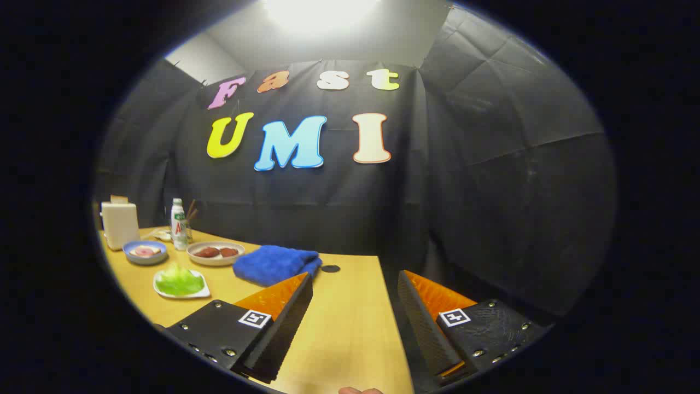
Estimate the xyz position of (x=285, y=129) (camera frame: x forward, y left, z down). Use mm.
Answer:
(735, 333, -389)

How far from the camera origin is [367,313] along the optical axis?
0.802 ft

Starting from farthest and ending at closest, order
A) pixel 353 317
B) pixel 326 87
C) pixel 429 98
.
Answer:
1. pixel 326 87
2. pixel 429 98
3. pixel 353 317

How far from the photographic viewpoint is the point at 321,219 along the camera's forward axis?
2.316 feet

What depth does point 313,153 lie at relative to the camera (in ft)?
2.377

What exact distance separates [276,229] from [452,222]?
710 mm

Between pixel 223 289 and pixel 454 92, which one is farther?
pixel 454 92

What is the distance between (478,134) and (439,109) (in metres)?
0.269

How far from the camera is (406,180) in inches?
28.59

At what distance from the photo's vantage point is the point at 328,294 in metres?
0.317

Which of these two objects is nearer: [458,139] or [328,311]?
[328,311]

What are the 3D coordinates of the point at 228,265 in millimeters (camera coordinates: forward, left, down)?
(362, 355, 210)

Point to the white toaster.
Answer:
(118, 223)

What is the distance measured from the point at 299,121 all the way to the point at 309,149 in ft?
0.648

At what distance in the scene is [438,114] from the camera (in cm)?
64.7

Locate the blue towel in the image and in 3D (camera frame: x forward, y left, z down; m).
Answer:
(275, 264), at (0.331, 0.172, 0.159)

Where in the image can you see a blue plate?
[145,252]

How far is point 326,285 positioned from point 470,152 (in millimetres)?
659

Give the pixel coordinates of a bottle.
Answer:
[178,224]

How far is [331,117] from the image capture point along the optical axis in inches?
29.38

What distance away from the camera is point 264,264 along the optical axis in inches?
12.78

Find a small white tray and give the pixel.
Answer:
(162, 291)
